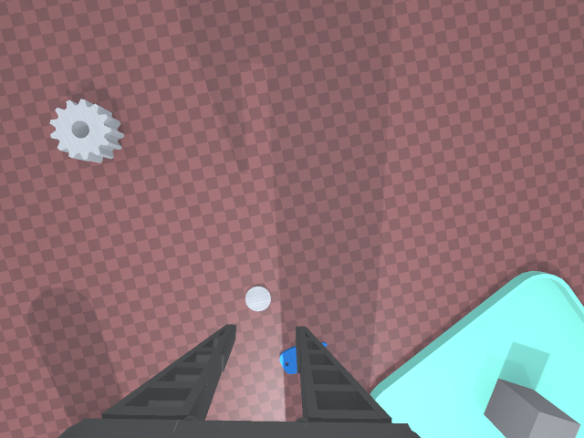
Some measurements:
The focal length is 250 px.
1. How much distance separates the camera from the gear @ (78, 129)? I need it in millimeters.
Approximately 217 millimeters
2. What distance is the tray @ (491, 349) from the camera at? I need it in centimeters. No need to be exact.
Approximately 26 centimeters
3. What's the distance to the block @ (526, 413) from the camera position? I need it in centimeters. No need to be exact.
Approximately 22 centimeters
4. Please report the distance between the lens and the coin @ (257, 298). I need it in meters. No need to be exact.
Approximately 0.24 meters
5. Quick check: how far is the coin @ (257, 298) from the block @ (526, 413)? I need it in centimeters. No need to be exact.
Approximately 27 centimeters
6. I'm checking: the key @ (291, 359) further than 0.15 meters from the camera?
Yes
